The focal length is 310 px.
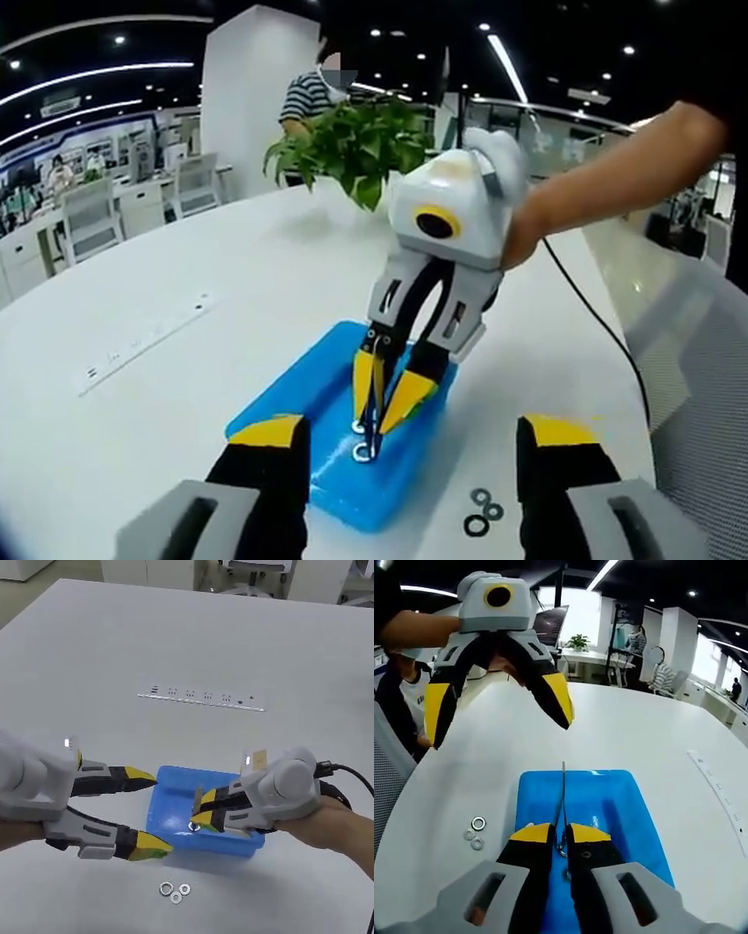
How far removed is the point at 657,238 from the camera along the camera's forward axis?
3.293 meters

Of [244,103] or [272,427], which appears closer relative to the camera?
[272,427]

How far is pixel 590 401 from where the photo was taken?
0.245 metres

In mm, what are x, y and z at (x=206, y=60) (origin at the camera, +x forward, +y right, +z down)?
(2574, -2096, -2574)

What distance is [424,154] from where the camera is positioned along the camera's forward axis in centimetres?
65.5

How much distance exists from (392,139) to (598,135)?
6.148m

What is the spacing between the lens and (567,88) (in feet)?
12.702

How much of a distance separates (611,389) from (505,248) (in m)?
0.224

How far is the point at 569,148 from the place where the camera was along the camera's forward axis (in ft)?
15.436

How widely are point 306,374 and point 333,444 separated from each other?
6.4 centimetres

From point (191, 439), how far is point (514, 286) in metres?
0.504

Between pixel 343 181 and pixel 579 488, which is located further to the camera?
pixel 343 181

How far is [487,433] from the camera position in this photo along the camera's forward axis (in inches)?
9.15

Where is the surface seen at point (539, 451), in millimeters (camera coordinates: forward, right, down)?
(73, 49, 53)

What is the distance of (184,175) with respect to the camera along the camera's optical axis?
2.198 meters

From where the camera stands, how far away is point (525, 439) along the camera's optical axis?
8.6 cm

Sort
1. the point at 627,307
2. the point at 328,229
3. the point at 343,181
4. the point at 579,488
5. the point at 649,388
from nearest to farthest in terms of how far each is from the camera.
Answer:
1. the point at 579,488
2. the point at 649,388
3. the point at 343,181
4. the point at 328,229
5. the point at 627,307

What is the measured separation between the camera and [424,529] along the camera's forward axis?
159 mm

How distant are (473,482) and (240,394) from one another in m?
0.227

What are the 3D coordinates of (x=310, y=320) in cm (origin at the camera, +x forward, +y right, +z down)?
(39.4, -8.3, 5.2)

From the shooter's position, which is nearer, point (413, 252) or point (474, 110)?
point (413, 252)

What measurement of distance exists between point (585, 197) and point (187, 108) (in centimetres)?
616.3

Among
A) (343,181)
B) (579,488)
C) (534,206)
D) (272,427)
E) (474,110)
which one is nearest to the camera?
(579,488)
